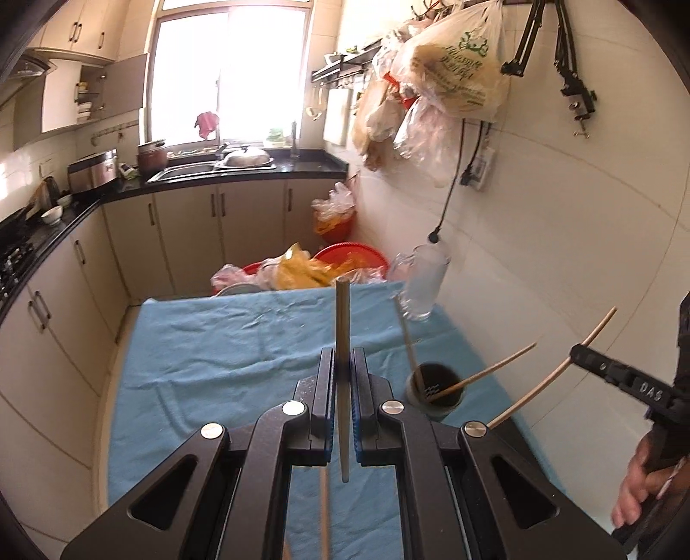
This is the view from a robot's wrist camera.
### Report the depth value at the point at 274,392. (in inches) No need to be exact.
The point at 274,392 sits about 15 in away.

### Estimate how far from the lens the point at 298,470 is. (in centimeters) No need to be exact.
Approximately 29 cm.

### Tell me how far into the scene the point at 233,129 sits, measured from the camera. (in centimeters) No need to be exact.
That's 152 cm.

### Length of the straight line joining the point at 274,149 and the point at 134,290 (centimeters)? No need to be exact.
Best guess: 134 cm.

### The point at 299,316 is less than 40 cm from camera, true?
No.

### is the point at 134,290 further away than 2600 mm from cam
No.

